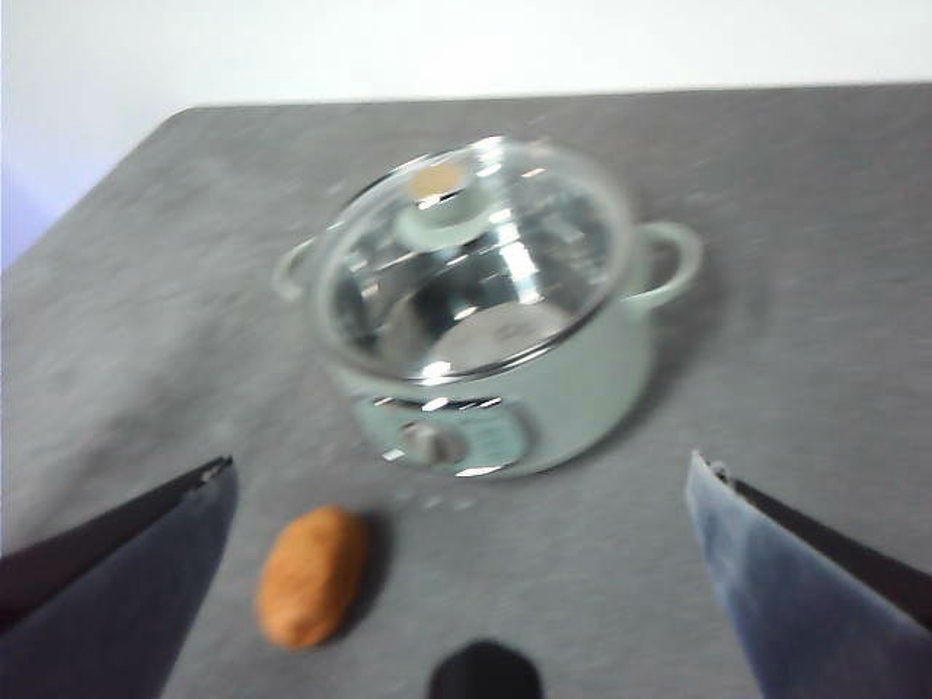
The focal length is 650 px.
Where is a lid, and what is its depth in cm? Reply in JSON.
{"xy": [415, 294], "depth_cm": 55.8}
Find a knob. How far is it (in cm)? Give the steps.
Location: (434, 444)
Edge pixels: (402, 433), (464, 455)
Apparent span = √((464 - 402)² + (455 - 433)²) = 66 px
Real span ≈ 4.2 cm
Depth = focal length · real span / apparent span = 650 · 4.2 / 66 = 41.4 cm
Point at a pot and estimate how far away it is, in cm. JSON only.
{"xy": [481, 305], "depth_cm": 57.9}
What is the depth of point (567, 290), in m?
0.540
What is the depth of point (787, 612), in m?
0.103
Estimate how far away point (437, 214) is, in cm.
41.7
